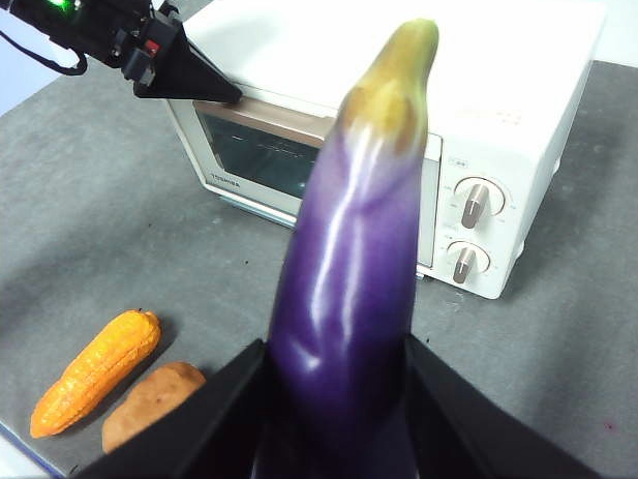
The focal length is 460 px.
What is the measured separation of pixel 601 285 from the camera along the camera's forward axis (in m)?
0.447

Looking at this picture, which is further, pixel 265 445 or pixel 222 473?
pixel 265 445

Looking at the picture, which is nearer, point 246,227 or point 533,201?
point 533,201

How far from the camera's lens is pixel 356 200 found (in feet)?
0.342

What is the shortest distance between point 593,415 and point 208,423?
397 mm

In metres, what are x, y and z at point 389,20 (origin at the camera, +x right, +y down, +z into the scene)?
(0.063, -0.196, 0.418)

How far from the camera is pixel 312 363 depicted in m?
0.103

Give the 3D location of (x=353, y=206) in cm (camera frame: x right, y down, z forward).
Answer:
(0.8, -0.7, 10.4)

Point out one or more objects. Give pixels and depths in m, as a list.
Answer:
- oven (431, 190): 0.363 m
- table (571, 305): 0.438 m
- eggplant (348, 294): 0.103 m

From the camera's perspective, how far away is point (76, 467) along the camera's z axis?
1.341 feet

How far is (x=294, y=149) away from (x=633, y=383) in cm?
35.5

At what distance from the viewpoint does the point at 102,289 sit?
0.527 metres

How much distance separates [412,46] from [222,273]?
424 mm

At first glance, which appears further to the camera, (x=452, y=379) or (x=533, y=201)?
(x=533, y=201)

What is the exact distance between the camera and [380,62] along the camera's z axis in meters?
0.122

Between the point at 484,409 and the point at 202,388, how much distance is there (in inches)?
2.11

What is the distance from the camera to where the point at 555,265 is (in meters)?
0.467

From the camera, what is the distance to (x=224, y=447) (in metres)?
0.085
